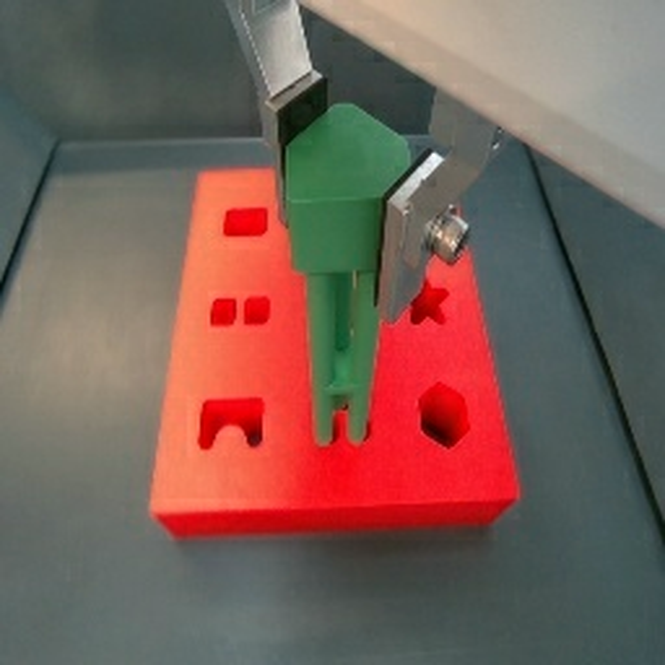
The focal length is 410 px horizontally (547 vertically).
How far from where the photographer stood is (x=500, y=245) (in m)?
0.398

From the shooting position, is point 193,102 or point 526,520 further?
point 193,102

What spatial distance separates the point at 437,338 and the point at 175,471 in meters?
0.190

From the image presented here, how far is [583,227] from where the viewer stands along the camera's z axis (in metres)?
0.377

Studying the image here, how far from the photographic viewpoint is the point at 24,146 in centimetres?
42.2

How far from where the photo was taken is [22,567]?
27.2 cm

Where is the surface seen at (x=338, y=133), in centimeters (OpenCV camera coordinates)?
(0.5, -5.1, 13.8)

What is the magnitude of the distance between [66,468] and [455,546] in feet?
0.946

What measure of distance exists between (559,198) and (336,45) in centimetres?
25.2

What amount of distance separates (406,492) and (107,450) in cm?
22.4

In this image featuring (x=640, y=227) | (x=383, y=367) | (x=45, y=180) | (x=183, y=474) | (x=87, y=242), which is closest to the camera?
(x=183, y=474)

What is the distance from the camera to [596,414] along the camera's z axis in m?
0.326

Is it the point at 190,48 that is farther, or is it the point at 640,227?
the point at 190,48

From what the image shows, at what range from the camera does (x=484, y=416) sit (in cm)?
26.9

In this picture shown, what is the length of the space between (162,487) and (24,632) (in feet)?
0.385

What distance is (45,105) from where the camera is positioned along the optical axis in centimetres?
42.7

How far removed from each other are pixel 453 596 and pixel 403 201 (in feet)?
0.775

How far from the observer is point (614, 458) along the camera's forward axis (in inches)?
12.22

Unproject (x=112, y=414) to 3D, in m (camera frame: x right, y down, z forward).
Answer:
(-0.168, 0.049, 0.319)

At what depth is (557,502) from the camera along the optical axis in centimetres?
29.6

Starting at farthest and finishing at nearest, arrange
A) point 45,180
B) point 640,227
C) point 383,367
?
1. point 45,180
2. point 640,227
3. point 383,367

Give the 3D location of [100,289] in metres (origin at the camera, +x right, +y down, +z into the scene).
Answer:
(-0.206, -0.029, 0.369)
